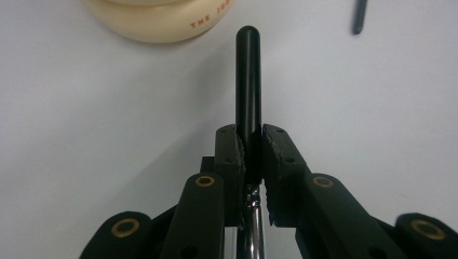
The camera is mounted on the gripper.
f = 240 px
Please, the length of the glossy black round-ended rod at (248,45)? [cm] 6.1 centimeters.
